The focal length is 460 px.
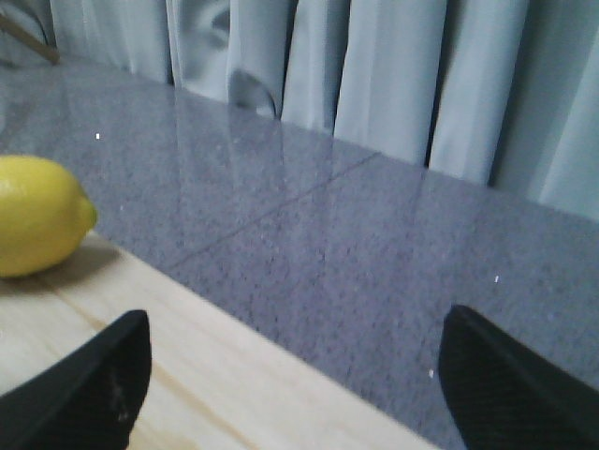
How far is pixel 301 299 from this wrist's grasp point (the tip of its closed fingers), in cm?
17.7

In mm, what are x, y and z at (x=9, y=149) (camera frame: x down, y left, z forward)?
(-66, 295, 465)

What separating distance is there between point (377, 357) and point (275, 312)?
67 mm

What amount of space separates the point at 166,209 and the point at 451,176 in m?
0.288

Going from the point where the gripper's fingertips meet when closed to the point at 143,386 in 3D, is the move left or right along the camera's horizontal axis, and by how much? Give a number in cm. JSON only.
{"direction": "left", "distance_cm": 3.8}

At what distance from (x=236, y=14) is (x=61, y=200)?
1.285ft

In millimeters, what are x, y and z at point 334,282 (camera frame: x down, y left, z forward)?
(46, -21, 311)

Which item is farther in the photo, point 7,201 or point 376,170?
point 376,170

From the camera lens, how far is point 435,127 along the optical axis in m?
0.489

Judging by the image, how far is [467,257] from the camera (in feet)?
1.145

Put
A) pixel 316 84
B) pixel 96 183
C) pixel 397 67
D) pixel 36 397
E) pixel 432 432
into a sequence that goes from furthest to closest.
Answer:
pixel 316 84 → pixel 397 67 → pixel 96 183 → pixel 432 432 → pixel 36 397

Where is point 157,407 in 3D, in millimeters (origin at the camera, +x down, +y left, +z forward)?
(82, 62, 198)

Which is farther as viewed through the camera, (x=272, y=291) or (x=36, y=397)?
(x=272, y=291)

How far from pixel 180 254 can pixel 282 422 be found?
165 mm

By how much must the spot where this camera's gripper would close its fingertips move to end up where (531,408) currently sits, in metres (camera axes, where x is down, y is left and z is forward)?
(0.001, -0.039, -0.037)

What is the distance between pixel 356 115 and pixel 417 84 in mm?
82

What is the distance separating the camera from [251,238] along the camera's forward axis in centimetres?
35.3

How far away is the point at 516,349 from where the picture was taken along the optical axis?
92mm

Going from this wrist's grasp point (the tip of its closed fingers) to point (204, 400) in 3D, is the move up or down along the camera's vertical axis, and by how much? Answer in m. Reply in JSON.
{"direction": "down", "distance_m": 0.049}

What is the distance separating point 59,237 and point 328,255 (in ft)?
0.577

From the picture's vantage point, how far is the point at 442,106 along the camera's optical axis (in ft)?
1.557

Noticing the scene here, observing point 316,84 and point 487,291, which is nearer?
point 487,291

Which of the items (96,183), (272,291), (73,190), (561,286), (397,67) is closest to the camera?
(73,190)

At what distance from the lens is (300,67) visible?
1.835 ft

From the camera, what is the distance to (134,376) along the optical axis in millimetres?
103

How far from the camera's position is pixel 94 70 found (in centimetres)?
75.8

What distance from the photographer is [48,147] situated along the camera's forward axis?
1.565 ft
